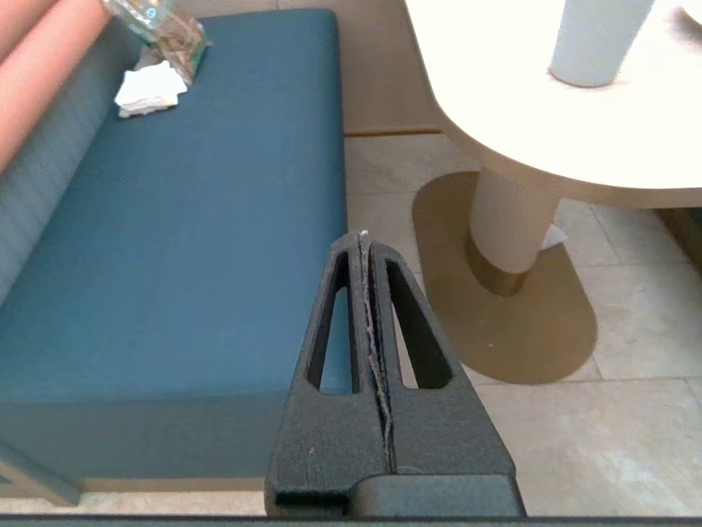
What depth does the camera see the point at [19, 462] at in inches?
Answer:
approx. 27.9 in
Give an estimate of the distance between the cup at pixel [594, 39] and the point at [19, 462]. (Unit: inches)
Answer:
approx. 36.8 in
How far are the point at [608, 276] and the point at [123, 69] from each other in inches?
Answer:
approx. 52.2 in
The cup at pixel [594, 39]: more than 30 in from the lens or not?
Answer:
nope
